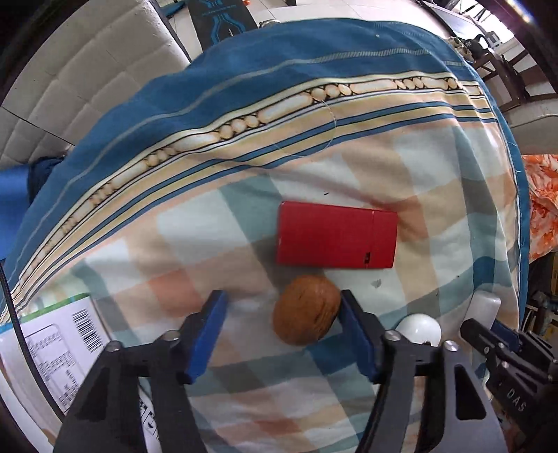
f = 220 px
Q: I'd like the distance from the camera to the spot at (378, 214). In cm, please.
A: approximately 10.7 cm
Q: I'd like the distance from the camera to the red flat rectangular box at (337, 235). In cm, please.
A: approximately 10.9 cm
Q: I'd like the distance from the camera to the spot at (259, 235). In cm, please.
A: approximately 11.5 cm
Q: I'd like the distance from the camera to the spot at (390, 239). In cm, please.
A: approximately 10.9 cm
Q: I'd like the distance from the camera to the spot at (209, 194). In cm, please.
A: approximately 11.1 cm
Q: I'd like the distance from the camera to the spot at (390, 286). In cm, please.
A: approximately 11.9 cm
